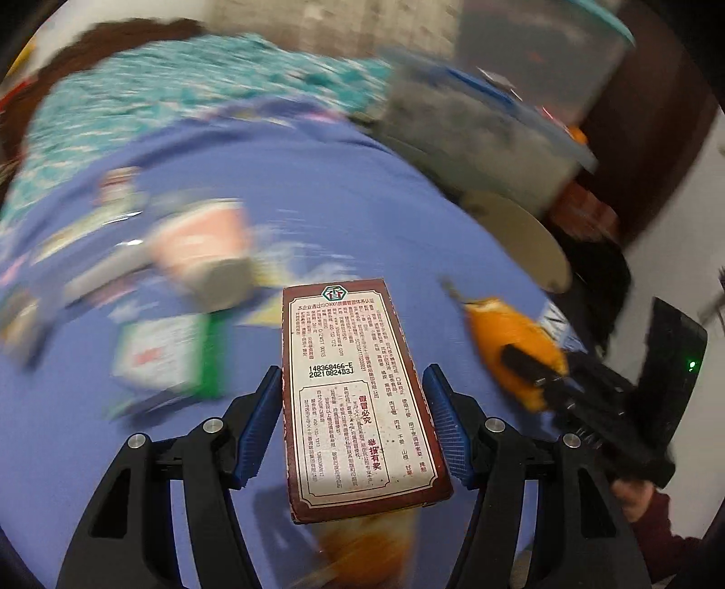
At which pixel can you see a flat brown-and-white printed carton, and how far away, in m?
(354, 399), 0.104 m

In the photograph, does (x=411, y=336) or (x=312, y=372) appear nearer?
(x=312, y=372)

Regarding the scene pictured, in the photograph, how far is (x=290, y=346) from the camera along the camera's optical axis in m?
0.12

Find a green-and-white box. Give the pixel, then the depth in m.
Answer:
(167,354), 0.161 m

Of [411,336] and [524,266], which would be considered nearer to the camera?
[411,336]

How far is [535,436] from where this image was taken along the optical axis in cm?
18.9

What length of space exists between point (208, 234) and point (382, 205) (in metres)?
0.20

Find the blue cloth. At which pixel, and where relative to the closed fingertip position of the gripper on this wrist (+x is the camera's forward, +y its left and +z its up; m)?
(316, 194), offset (0.169, 0.045, 0.162)

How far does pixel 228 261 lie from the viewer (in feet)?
0.56

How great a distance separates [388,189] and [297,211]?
12.4 centimetres

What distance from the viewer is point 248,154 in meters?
0.33

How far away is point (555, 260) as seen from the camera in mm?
402

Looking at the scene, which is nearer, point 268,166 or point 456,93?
point 268,166

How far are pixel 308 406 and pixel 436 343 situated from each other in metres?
0.15

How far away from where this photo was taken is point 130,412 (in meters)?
0.14

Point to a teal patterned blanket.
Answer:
(181, 91)

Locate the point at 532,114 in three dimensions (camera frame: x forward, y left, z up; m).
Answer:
(0.299, -0.282, 0.305)

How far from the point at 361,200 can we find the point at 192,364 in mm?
247

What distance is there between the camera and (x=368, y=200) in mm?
309

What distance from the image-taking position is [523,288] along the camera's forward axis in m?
0.28

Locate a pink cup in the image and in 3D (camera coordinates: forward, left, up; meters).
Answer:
(204, 253), at (0.171, 0.105, 0.036)

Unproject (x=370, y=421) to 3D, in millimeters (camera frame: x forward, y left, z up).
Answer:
(99, -6, -43)
